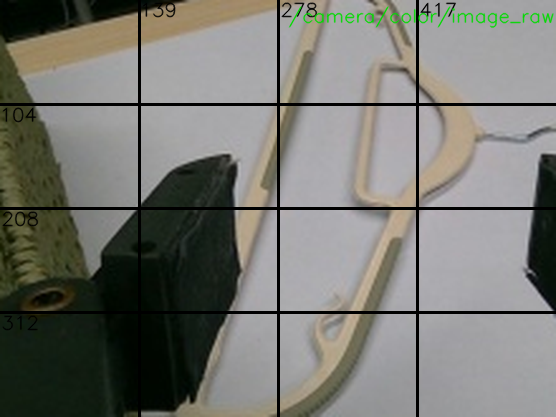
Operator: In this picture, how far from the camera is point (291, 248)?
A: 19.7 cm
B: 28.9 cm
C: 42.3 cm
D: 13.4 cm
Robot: B
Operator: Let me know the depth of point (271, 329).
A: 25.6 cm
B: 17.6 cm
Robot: A
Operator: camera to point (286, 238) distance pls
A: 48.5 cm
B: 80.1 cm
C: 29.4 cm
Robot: C
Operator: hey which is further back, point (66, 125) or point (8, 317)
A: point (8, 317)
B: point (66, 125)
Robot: B
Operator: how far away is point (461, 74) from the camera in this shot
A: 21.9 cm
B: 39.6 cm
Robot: B
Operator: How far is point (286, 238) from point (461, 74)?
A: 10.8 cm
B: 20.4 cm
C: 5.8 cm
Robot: B
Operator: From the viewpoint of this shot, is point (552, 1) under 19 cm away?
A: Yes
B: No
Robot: B
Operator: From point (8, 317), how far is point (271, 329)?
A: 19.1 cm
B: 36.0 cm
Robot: A
